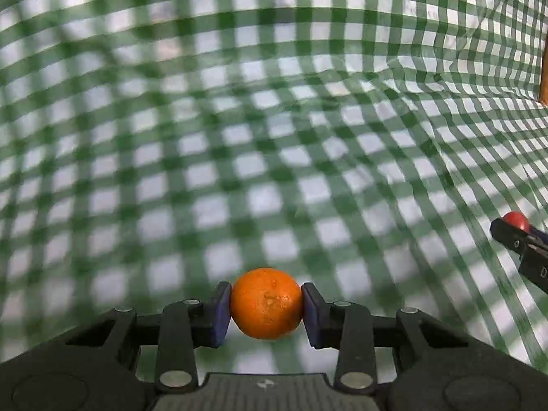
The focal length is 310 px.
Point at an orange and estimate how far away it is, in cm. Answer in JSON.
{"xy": [266, 298], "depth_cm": 12.5}
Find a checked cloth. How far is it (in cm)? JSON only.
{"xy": [167, 119], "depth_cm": 39.2}
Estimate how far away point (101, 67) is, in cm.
35.1
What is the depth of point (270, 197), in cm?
34.5
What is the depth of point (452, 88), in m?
0.506
